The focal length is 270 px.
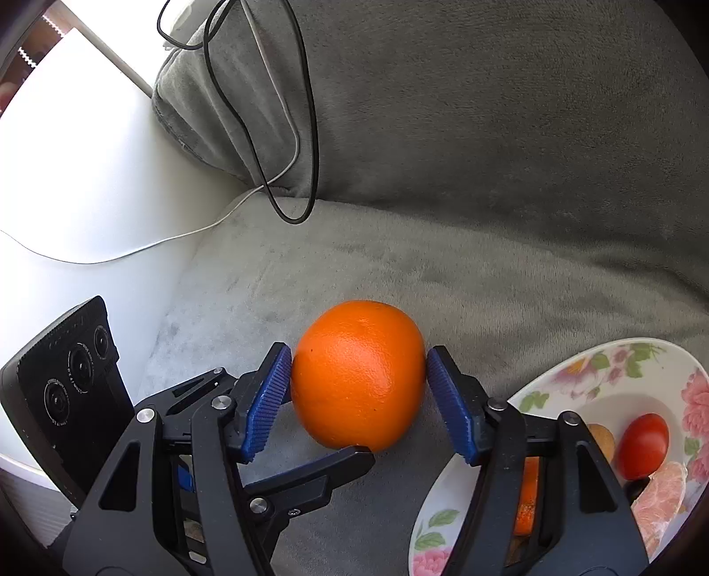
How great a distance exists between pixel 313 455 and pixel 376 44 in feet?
0.729

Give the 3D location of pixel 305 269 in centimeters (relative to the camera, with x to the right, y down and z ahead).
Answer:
(-3.8, -0.8, 20.5)

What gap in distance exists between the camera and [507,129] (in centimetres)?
10.1

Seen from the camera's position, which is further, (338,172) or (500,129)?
(338,172)

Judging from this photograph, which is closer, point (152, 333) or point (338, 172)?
point (338, 172)

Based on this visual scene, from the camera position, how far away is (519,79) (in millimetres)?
73

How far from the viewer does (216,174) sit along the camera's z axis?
0.314 metres

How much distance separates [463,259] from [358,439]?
0.112m

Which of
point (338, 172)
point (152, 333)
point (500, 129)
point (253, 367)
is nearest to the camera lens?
point (500, 129)

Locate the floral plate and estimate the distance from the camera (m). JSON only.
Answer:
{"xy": [576, 381], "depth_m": 0.073}

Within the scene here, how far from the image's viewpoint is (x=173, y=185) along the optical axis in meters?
0.274

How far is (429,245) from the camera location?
165 mm

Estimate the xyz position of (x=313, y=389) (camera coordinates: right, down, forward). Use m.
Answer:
(-0.017, 0.042, 0.099)

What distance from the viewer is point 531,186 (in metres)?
0.124

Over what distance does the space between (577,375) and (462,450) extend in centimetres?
5.5

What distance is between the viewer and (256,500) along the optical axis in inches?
2.74

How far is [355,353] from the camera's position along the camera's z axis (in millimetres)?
101

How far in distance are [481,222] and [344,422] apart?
0.144 metres
